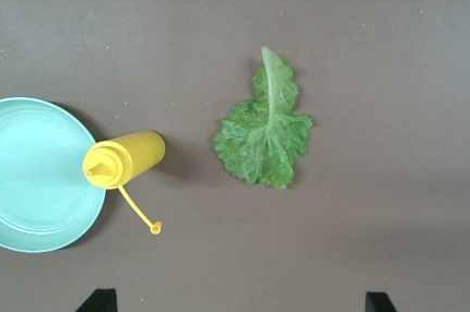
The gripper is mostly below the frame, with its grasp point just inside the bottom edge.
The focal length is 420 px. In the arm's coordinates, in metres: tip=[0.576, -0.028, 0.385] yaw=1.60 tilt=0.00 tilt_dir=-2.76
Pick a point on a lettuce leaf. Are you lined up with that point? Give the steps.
Lettuce leaf: at (261, 140)
Going straight down, the gripper lands at: (261, 162)
Gap right in the image ≈ 0.001 m
Gap up in the image ≈ 0.029 m
Image right, in the arm's axes = (cos(yaw), sin(yaw)) = (cos(1.60), sin(1.60)) = (-0.029, 1.000)
Image up, in the arm's axes = (-sin(yaw), cos(yaw)) = (-1.000, -0.029)
Move = gap right * image right + gap up * image up = 0.001 * (-0.029, 1.000) + 0.029 * (-1.000, -0.029) = (-0.029, 0.000) m
Goal = tip + move = (0.576, -0.028) + (-0.029, 0.000) = (0.547, -0.028) m
Distance to move = sqrt((-0.029)^2 + 0.000^2) = 0.029 m
Lined up (within 0.02 m)? 0.029 >= 0.02, so no
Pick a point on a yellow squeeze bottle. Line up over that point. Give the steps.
Yellow squeeze bottle: at (118, 159)
Going straight down, the gripper lands at: (261, 162)
Gap right in the image ≈ -0.130 m
Gap up in the image ≈ 0.025 m
Image right, in the arm's axes = (cos(yaw), sin(yaw)) = (cos(1.60), sin(1.60)) = (-0.029, 1.000)
Image up, in the arm's axes = (-sin(yaw), cos(yaw)) = (-1.000, -0.029)
Move = gap right * image right + gap up * image up = -0.130 * (-0.029, 1.000) + 0.025 * (-1.000, -0.029) = (-0.021, -0.131) m
Goal = tip + move = (0.576, -0.028) + (-0.021, -0.131) = (0.555, -0.159) m
Distance to move = sqrt((-0.021)^2 + (-0.131)^2) = 0.133 m
Lined up to begin with (within 0.02 m)? 0.133 >= 0.02, so no
